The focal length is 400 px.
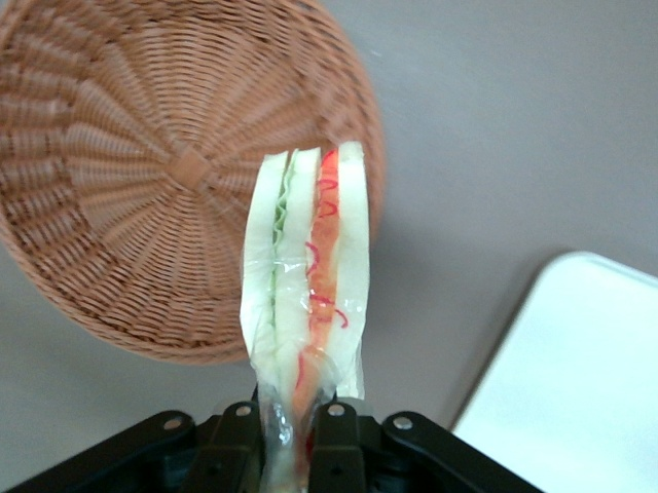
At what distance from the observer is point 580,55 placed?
287 millimetres

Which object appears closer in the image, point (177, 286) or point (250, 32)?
point (250, 32)

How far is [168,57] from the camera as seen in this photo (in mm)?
294

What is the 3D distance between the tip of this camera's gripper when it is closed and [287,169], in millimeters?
93

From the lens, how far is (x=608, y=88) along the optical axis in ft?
0.954

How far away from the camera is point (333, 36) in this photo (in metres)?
0.242

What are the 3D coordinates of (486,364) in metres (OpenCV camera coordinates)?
(0.137, 0.100, 0.352)

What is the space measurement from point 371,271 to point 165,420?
246mm

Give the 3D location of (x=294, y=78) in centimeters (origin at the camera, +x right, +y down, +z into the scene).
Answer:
(-2.7, -12.7, 29.2)

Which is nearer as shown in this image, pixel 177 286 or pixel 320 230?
pixel 320 230

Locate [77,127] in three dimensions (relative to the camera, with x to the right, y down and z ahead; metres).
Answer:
(-0.203, -0.099, 0.316)

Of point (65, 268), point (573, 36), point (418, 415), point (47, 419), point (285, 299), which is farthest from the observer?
point (47, 419)

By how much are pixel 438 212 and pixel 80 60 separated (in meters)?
0.296

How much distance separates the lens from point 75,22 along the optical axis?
10.80 inches

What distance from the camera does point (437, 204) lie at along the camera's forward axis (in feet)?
1.053

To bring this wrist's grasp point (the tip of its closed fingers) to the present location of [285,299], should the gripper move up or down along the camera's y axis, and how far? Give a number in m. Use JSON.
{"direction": "up", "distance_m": 0.035}

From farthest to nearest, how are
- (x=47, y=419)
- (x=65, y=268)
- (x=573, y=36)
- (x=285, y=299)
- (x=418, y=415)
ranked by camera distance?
1. (x=47, y=419)
2. (x=65, y=268)
3. (x=573, y=36)
4. (x=285, y=299)
5. (x=418, y=415)

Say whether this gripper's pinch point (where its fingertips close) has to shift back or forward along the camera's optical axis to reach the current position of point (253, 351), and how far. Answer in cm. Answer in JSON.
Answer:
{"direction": "back", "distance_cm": 2.7}

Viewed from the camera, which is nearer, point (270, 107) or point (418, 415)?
point (418, 415)

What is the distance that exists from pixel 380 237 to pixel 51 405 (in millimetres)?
368

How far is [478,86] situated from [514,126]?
0.041 metres

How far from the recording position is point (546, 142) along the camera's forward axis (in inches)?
11.93

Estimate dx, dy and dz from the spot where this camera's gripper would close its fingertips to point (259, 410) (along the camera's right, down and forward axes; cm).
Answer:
(-0.9, -0.5, -4.5)

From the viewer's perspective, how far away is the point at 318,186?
0.174m

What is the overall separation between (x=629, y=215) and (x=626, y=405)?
0.171m

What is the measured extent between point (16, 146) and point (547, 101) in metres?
0.398

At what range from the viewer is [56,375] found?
38.9cm
